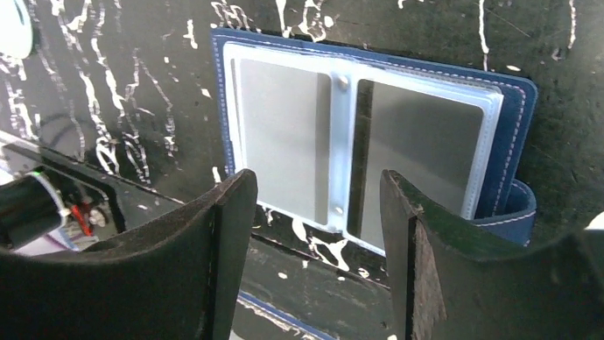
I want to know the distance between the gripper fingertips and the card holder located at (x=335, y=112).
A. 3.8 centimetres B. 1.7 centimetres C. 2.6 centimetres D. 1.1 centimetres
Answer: A. 3.8 centimetres
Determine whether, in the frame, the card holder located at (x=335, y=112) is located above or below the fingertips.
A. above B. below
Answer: A. above
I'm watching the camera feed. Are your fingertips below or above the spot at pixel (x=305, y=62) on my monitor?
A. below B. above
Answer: A. below
